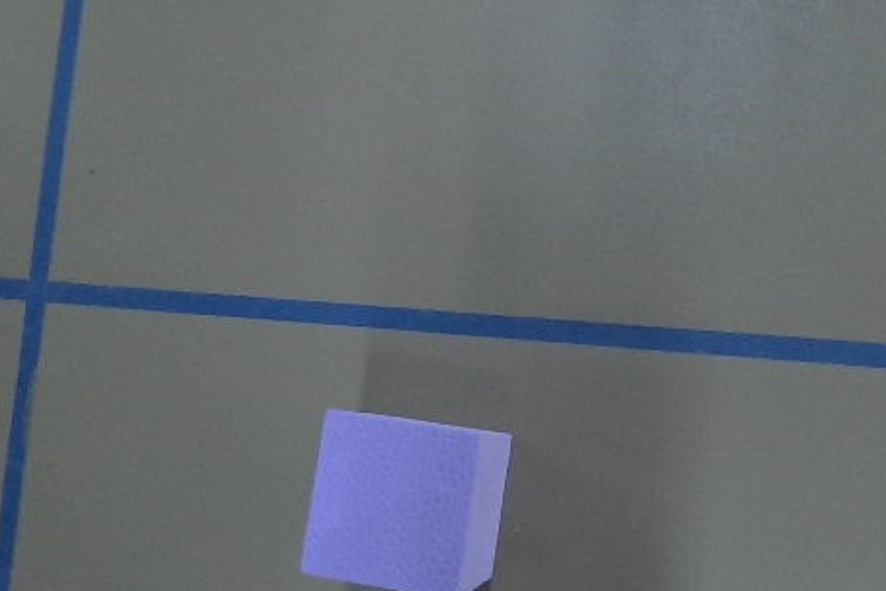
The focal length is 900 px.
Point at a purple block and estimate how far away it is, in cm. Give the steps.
Pixel: (407, 490)
Edges: (393, 587), (418, 420)
Span in the image = √((418 − 393)² + (587 − 420)²) = 169 px
True span ≈ 6.1 cm
Depth = focal length × true span / span in the image = 900 × 6.1 / 169 = 32.5 cm
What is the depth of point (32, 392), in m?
0.417
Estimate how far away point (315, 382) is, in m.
0.399
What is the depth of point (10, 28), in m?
0.431
